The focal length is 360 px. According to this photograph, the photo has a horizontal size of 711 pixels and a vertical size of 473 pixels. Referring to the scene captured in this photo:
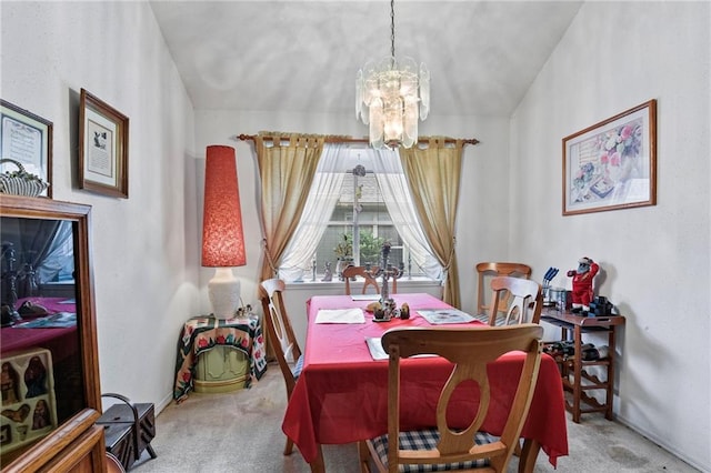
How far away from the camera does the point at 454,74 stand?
10.8 ft

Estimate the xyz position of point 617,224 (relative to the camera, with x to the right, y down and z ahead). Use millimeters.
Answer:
(1791, -80, 2447)

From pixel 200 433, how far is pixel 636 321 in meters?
2.88

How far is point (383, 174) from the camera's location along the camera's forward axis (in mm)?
3646

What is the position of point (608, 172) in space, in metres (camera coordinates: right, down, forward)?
(1.79, -0.45, 2.54)

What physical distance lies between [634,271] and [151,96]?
3.48 m

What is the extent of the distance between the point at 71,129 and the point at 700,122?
3210 mm

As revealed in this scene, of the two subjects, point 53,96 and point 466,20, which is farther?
point 466,20

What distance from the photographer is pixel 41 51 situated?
1.51 metres

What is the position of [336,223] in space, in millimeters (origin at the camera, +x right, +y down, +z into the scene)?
(-206, -136, 3793)

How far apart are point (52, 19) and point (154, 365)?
81.4 inches

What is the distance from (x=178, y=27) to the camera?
2.70 meters

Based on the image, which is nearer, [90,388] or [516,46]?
[90,388]

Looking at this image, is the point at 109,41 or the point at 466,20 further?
the point at 466,20

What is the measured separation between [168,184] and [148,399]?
156 cm

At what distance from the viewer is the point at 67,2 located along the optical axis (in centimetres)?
167

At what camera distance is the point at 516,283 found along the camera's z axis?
2090mm

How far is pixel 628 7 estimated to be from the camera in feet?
7.75

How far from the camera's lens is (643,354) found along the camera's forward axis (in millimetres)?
2248

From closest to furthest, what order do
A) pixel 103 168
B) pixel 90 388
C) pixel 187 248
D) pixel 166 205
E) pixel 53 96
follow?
1. pixel 90 388
2. pixel 53 96
3. pixel 103 168
4. pixel 166 205
5. pixel 187 248

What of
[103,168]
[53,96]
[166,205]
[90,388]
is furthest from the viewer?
[166,205]

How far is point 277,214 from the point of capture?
3.47m

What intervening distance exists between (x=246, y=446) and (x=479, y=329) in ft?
5.80
